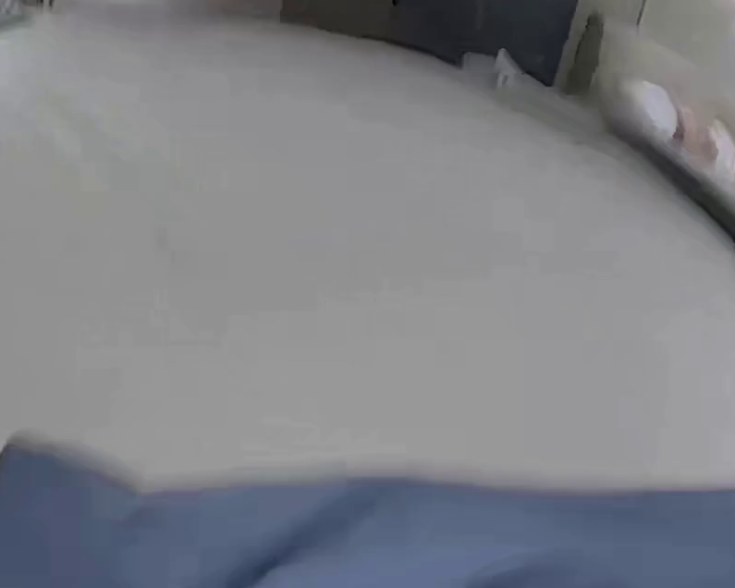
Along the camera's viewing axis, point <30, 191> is 12.8 in out.
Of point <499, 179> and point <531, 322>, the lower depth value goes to point <531, 322>.
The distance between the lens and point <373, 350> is 12.1 in.
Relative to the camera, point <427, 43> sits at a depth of 107.5 in.
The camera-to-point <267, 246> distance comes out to 14.1 in.
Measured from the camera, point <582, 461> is 11.9 in away.
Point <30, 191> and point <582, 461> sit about 16.4 in from each other.
